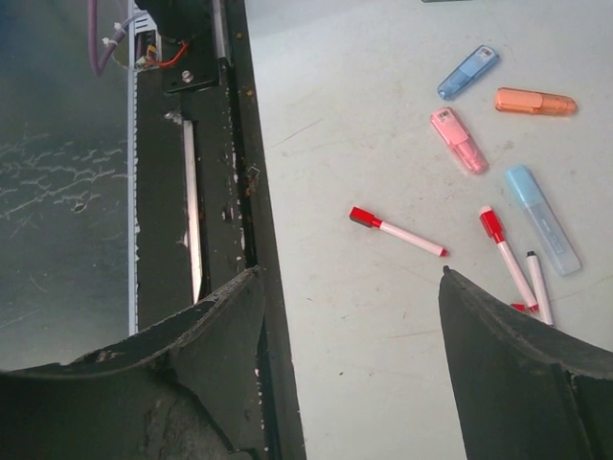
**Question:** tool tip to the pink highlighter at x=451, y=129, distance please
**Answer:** From the end effector fingertips to the pink highlighter at x=451, y=129 it is 33.9 centimetres.

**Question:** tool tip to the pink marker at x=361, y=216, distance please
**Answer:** From the end effector fingertips to the pink marker at x=361, y=216 it is 27.7 centimetres.

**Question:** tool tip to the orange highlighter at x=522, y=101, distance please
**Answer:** From the end effector fingertips to the orange highlighter at x=522, y=101 it is 38.5 centimetres.

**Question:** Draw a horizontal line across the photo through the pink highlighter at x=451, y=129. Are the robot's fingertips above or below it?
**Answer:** The robot's fingertips appear below the pink highlighter at x=451, y=129 in the photo.

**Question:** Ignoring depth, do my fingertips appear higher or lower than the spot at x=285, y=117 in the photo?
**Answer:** In the photo, the fingertips appear lower than the spot at x=285, y=117.

